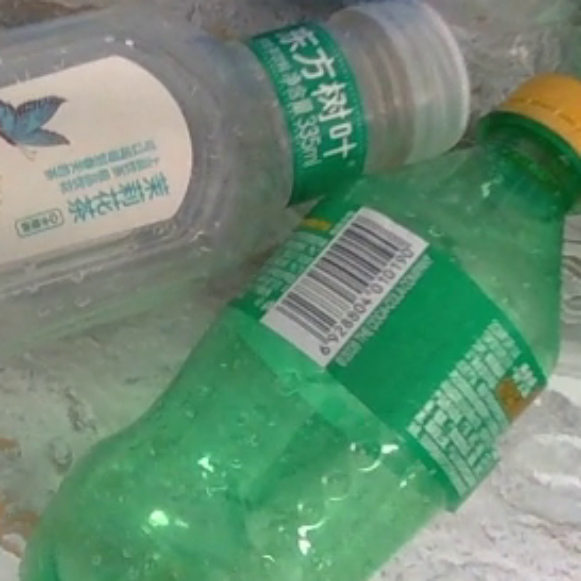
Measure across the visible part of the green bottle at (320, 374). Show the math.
Actual size ≈ 5.7 cm
Edges: (237, 300), (460, 498)
Size in the image = sqrt((460 - 237)^2 + (498 - 300)^2) = 298 px
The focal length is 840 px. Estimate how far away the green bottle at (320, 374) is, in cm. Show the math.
Depth = focal length * actual size / size in the image = 840 * 5.7 / 298 = 16.1 cm
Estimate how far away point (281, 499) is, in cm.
14.7
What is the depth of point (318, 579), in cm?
14.8
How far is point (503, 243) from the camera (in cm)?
16.8
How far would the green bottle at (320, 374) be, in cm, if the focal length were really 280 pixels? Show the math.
Depth = focal length * actual size / size in the image = 280 * 5.7 / 298 = 5.4 cm
